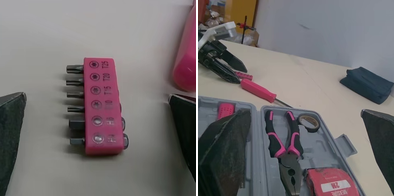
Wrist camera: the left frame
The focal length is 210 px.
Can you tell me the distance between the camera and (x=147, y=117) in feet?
0.324

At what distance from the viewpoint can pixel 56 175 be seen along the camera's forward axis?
3.25 inches

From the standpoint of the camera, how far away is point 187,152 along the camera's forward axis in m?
0.083

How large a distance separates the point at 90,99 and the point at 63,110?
0.62 inches

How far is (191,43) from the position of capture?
10.2cm

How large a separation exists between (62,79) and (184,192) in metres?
0.075

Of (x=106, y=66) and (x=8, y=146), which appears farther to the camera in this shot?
(x=106, y=66)

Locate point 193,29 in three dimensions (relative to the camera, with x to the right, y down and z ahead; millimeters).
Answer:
(50, -36, 109)

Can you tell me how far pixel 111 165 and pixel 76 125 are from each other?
0.074 feet

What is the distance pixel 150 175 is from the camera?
8.5cm

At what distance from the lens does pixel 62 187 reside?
3.16 inches

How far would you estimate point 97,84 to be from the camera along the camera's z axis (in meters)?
0.093

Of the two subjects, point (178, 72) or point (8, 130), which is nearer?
point (8, 130)

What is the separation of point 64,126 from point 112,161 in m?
0.026

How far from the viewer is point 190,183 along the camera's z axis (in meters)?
0.084

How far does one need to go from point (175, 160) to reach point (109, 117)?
0.115 ft

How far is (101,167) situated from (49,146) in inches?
0.95

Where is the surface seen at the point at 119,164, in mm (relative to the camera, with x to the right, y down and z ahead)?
(9, 28, 86)

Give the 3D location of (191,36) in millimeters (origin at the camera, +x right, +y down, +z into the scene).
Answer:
(48, -32, 107)

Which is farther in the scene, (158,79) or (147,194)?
(158,79)

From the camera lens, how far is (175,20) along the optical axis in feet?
0.444
